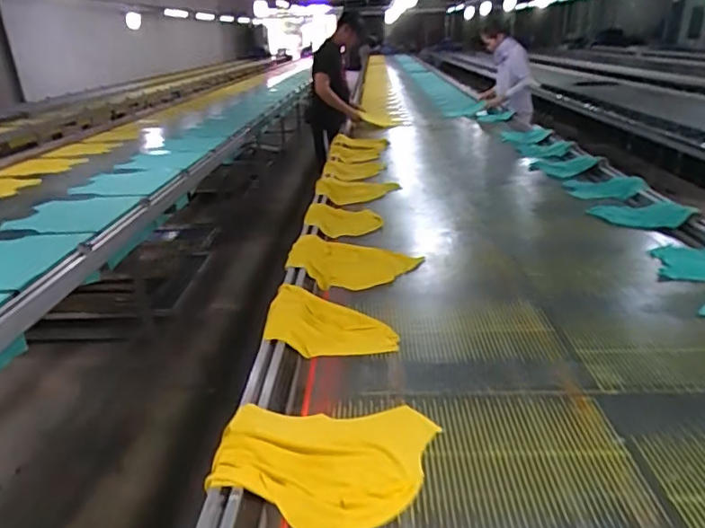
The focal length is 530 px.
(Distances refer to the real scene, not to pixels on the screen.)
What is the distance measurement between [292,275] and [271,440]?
78.7cm

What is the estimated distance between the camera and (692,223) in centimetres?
174.9

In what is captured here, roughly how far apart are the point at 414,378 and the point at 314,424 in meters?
0.264

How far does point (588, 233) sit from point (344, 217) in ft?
2.986

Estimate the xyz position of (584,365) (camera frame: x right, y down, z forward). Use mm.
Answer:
(484, 211, 1101)

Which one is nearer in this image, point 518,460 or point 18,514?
point 518,460

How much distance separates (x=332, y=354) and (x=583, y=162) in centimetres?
195.0

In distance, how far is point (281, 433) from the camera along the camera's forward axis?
905 mm

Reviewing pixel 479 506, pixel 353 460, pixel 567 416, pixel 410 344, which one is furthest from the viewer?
pixel 410 344

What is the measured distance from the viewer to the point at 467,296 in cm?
146.5

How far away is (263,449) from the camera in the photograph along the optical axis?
86.5 centimetres

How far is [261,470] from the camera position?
0.825 metres

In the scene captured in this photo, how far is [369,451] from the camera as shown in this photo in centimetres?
88.8

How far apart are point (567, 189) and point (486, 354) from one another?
1.434 metres

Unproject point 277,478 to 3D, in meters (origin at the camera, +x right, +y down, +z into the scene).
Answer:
(-0.117, 0.335, 0.822)

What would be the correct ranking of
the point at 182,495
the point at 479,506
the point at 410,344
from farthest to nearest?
the point at 182,495 > the point at 410,344 > the point at 479,506

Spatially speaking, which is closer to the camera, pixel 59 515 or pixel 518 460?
pixel 518 460

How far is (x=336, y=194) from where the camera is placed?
2.443 metres

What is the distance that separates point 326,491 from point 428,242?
1.224 metres

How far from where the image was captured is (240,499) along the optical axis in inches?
30.82

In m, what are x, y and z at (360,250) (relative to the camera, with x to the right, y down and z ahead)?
(0.025, -0.046, 1.755)

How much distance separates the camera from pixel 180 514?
178.5 centimetres

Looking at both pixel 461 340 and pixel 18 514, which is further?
pixel 18 514
